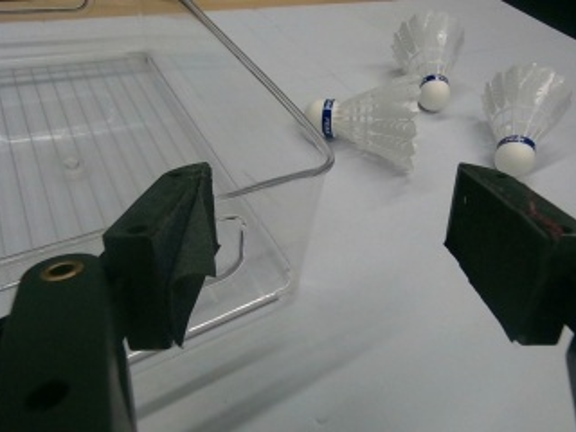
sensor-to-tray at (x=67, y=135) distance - 24.3 cm
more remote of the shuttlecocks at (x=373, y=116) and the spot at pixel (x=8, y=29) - the spot at pixel (x=8, y=29)
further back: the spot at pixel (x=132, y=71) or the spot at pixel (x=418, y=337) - the spot at pixel (x=132, y=71)
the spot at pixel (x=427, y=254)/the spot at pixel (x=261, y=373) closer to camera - the spot at pixel (x=261, y=373)
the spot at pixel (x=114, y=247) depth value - 7.4 cm
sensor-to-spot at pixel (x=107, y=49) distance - 32.1 cm
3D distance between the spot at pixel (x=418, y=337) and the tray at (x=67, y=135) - 22.8 cm
